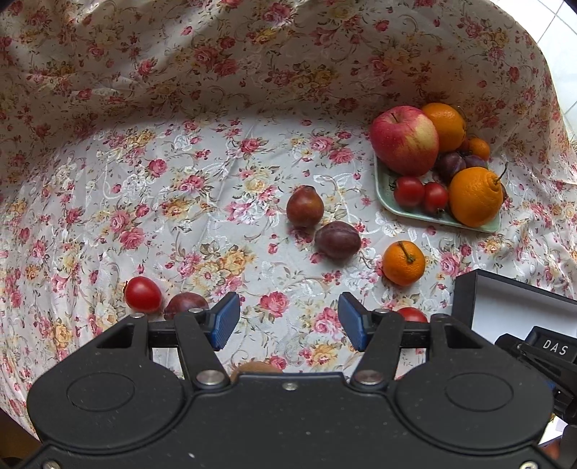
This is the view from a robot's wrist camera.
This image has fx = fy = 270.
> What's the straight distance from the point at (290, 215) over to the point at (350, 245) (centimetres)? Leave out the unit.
6.1
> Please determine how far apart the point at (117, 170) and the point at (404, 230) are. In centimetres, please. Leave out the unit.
34.2
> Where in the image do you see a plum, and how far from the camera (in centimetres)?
(338, 240), 23.4 cm
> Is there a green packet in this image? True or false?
False.
